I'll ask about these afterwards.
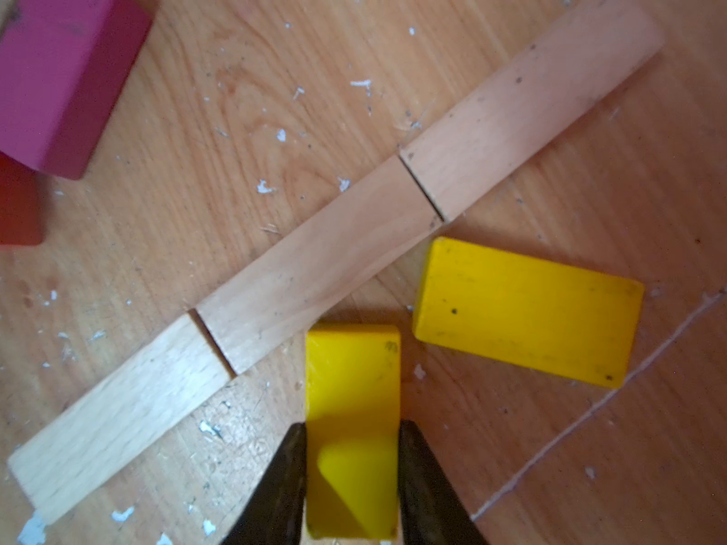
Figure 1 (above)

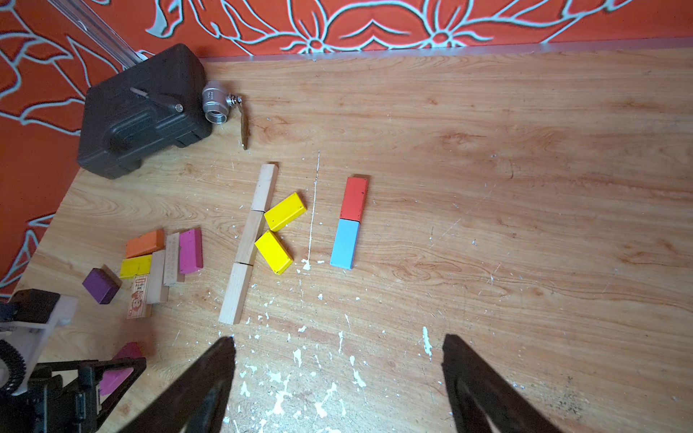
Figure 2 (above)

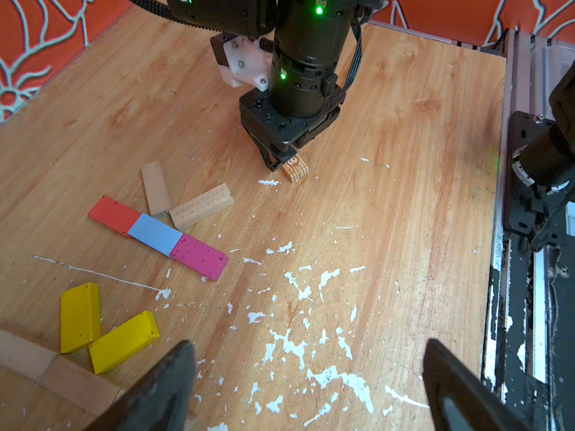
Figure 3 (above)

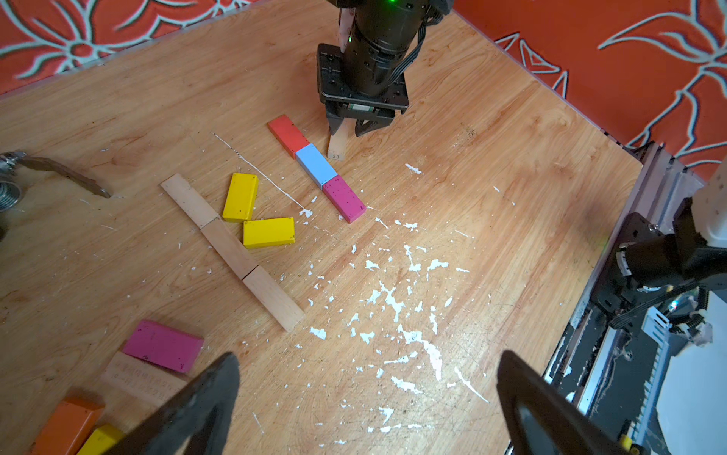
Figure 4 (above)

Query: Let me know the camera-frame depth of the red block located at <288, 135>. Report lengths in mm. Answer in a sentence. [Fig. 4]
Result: The distance between the lens and the red block located at <288, 135> is 364 mm.
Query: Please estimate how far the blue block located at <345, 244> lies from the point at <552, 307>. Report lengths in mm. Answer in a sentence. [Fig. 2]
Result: Going straight from the blue block located at <345, 244> to the point at <552, 307> covers 246 mm.
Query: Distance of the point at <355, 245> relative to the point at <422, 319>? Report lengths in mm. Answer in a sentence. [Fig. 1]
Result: The 3D distance between the point at <422, 319> and the point at <355, 245> comes to 28 mm.
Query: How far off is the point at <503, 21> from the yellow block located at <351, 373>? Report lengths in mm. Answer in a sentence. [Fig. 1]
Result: As the crow flies, the yellow block located at <351, 373> to the point at <503, 21> is 117 mm.
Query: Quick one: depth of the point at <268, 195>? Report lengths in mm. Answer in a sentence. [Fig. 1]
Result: In camera coordinates, the point at <268, 195> has a depth of 105 mm.
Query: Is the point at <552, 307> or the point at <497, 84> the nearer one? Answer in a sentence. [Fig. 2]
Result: In the depth comparison of the point at <552, 307> and the point at <497, 84>, the closer one is the point at <552, 307>.
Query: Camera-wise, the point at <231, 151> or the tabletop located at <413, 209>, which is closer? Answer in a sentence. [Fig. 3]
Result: Of the point at <231, 151> and the tabletop located at <413, 209>, the lower depth value goes to the tabletop located at <413, 209>.
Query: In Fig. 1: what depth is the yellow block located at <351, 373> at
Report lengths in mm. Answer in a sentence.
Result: The distance between the lens and the yellow block located at <351, 373> is 87 mm.
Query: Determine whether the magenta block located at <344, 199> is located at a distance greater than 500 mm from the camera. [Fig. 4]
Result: no
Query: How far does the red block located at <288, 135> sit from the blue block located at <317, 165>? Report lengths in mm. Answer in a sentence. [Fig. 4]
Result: The actual distance between the blue block located at <317, 165> and the red block located at <288, 135> is close to 62 mm.
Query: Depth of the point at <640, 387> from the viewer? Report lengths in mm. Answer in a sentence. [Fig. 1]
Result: The camera is separated from the point at <640, 387> by 103 mm.
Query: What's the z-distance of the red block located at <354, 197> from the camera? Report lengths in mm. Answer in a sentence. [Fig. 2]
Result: The camera is separated from the red block located at <354, 197> by 350 mm.
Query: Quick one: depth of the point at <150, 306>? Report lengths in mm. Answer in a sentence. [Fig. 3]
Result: Relative to the camera, the point at <150, 306> sits at a depth of 300 mm.
